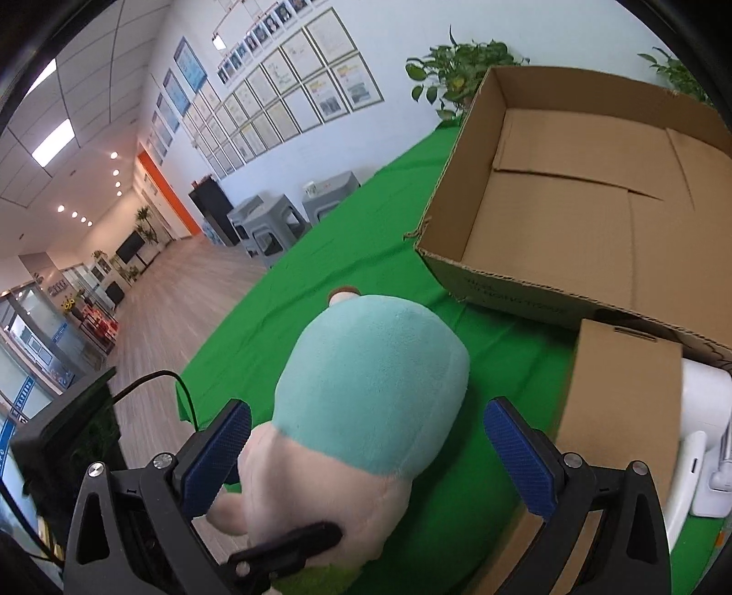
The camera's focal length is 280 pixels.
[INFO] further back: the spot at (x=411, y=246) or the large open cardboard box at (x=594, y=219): spot at (x=411, y=246)
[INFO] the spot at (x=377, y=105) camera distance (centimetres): 112.6
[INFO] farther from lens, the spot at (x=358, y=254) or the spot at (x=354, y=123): spot at (x=354, y=123)
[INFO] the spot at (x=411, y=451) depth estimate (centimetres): 14.4
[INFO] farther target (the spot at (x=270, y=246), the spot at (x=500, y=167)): spot at (x=270, y=246)
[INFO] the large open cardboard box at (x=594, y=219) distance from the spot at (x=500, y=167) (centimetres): 14.7
